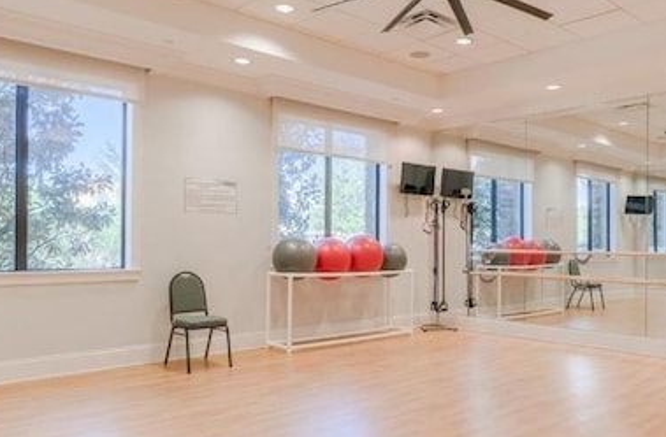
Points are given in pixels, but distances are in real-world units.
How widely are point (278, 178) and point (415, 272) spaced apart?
8.75 ft

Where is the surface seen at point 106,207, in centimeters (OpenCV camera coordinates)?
(-227, -10, 592)

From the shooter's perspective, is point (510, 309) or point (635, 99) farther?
point (510, 309)

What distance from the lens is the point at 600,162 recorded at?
751 cm

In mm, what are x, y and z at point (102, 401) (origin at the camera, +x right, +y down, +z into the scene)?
(-1810, 1435, 4594)

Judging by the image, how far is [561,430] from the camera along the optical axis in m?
4.05

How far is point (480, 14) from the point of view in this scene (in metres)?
5.68

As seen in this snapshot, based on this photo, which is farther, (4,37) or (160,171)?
(160,171)

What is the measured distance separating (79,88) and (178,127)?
3.49ft

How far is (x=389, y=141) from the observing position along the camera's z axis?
329 inches

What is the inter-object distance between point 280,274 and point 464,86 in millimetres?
3261

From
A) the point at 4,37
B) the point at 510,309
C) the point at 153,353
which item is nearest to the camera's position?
the point at 4,37

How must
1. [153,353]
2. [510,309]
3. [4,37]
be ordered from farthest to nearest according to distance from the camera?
1. [510,309]
2. [153,353]
3. [4,37]

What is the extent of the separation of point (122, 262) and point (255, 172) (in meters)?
1.85

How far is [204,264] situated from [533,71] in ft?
13.9

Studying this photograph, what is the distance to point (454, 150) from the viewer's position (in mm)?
8945

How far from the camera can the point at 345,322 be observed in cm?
771

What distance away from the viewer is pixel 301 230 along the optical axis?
751cm

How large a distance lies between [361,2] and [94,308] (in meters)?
3.77

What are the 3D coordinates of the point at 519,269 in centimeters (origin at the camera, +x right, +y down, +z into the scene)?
(255, 71, 831)

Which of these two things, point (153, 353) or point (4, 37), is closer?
point (4, 37)

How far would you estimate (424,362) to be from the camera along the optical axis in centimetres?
624

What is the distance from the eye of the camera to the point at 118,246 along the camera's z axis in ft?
19.6
